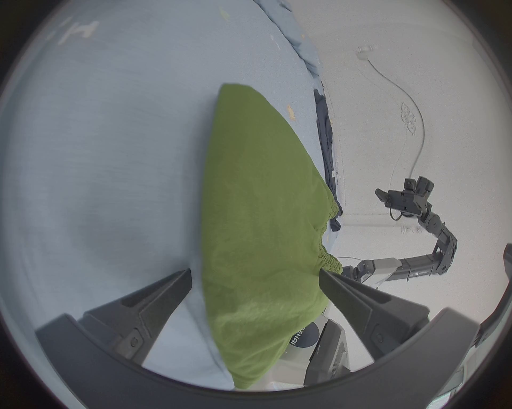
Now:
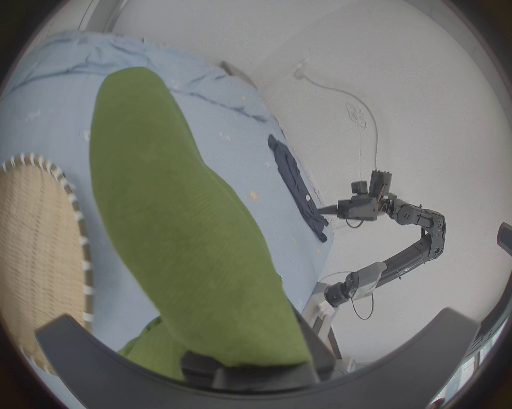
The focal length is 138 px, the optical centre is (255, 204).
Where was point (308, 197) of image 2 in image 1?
[333, 174]
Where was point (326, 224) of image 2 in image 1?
[340, 213]
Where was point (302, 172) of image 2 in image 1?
[332, 148]
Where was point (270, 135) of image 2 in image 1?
[316, 89]
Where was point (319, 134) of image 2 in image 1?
[363, 118]
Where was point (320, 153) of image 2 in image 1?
[358, 138]
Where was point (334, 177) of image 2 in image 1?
[364, 169]
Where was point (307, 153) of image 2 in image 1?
[343, 132]
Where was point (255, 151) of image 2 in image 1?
[301, 83]
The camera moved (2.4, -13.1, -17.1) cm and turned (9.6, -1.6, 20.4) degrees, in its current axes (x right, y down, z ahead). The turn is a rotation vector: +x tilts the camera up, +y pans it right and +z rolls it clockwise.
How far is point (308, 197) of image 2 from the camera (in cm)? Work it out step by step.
In image 1: (333, 174)
Lens distortion: too large to triangulate
Estimated depth ≈ 79.8 cm
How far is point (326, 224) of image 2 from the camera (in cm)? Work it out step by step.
In image 1: (340, 213)
Lens distortion: too large to triangulate
Estimated depth ≈ 80.9 cm
